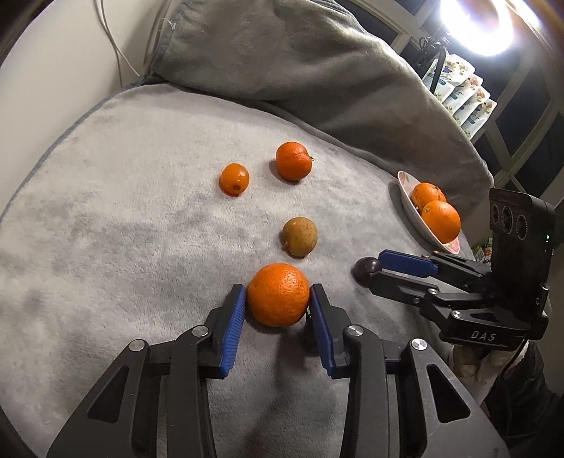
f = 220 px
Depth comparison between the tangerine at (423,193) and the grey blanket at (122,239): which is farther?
tangerine

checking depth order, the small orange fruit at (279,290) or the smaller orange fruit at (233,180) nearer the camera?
small orange fruit

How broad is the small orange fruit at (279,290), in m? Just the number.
0.033

